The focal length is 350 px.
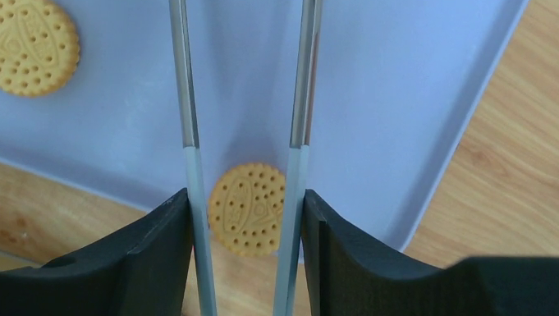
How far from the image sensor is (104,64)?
17.0cm

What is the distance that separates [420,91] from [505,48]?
56 mm

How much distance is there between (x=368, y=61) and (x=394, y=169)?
0.063m

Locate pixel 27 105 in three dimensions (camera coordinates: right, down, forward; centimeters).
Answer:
(-12.7, -2.6, 16.9)

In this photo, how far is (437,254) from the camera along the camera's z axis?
22.7 centimetres

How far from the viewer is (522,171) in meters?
0.223

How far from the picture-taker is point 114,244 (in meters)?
0.084

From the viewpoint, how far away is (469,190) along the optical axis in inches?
8.66

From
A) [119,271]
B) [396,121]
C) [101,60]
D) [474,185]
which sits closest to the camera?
[119,271]

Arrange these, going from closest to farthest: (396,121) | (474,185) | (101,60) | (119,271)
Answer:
(119,271) → (101,60) → (396,121) → (474,185)

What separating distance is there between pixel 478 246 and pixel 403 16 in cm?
15.0

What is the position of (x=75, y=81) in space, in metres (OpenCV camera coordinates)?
(-0.102, -0.038, 0.170)

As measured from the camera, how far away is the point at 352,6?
18.2 centimetres

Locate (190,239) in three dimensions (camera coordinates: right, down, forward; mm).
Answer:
(-33, 30, 131)

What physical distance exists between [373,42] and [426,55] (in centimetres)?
3.1

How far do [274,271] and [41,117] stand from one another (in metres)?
0.152

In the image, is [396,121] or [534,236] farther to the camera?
[534,236]

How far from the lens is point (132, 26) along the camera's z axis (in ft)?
0.552

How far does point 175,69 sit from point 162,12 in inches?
1.10

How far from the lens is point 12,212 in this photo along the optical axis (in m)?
0.182

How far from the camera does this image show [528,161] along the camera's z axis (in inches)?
8.72

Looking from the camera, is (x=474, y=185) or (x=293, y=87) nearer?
(x=293, y=87)
